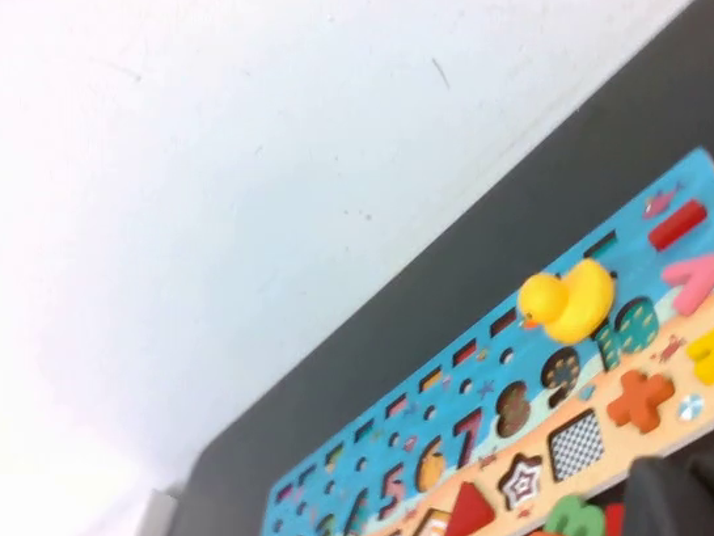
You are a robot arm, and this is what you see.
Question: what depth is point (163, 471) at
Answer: 99.0cm

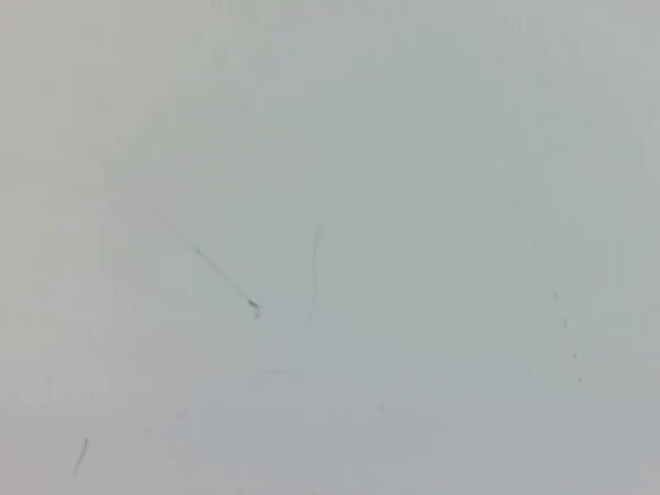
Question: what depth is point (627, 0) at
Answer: 41.3cm

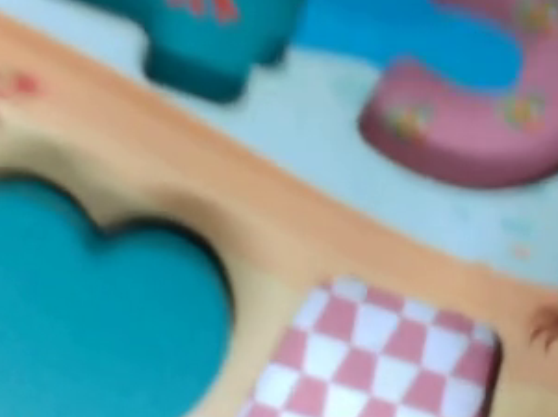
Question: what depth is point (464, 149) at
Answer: 13.3cm

